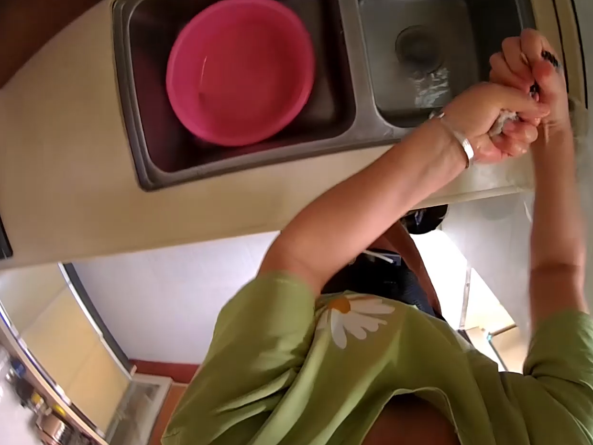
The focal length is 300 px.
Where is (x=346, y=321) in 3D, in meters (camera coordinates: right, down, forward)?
(0.044, 0.091, 0.256)

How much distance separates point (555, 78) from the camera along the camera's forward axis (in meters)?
0.154

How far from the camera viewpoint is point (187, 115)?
0.529 metres

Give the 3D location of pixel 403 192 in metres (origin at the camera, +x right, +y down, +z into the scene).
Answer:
(0.092, -0.026, 0.242)

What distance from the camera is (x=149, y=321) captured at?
169.8cm

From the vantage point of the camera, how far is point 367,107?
404mm

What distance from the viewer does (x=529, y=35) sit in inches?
5.97

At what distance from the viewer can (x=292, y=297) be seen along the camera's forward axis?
0.237 metres

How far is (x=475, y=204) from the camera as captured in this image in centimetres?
92.9

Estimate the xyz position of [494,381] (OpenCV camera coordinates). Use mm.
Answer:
(163, 140, 182)

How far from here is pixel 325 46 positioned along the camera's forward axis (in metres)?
0.536

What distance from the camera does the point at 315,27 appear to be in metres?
0.524
